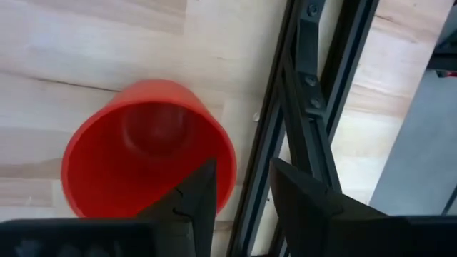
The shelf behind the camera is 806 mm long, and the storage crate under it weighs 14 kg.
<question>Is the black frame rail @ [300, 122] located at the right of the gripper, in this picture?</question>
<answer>Yes</answer>
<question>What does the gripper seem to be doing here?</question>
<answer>It seems to be reaching toward the red cup, perhaps to pick it up.</answer>
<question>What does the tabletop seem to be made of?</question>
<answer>It seems to be made of pale wood.</answer>
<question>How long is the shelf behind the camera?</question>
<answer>The shelf behind the camera is 806 mm long.</answer>
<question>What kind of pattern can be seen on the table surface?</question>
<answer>It has wood grain with planks in lighter and darker tones.</answer>
